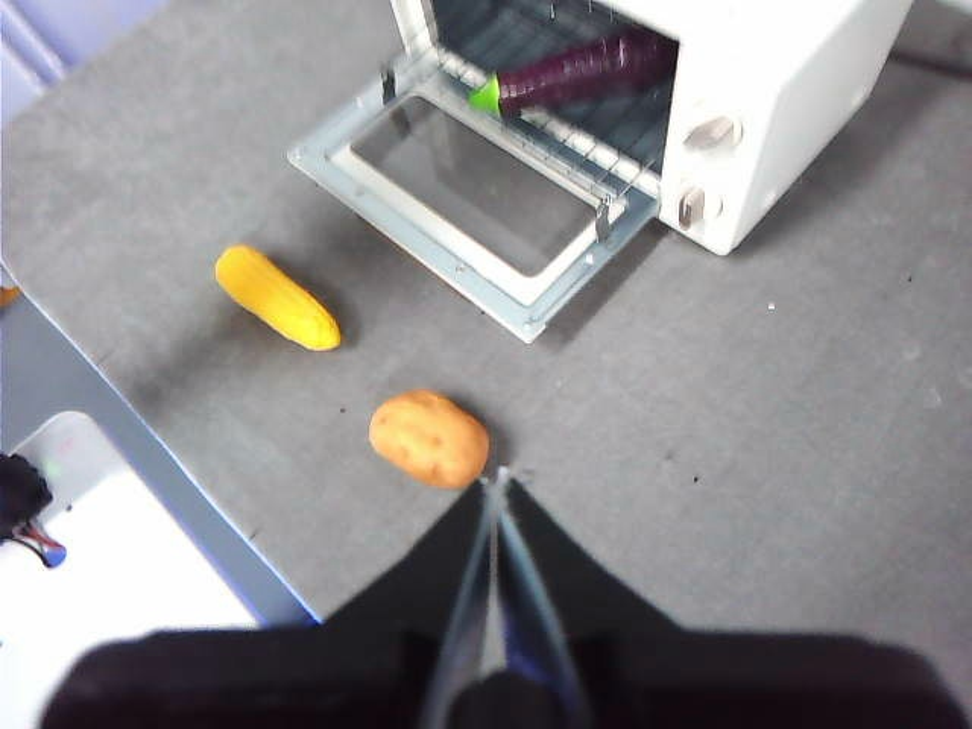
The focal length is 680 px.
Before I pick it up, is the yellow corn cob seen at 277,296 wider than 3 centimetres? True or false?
true
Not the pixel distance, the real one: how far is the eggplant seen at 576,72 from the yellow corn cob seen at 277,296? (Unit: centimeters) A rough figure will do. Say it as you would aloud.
thirty centimetres
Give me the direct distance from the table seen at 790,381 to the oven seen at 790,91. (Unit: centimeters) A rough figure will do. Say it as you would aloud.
twenty-two centimetres
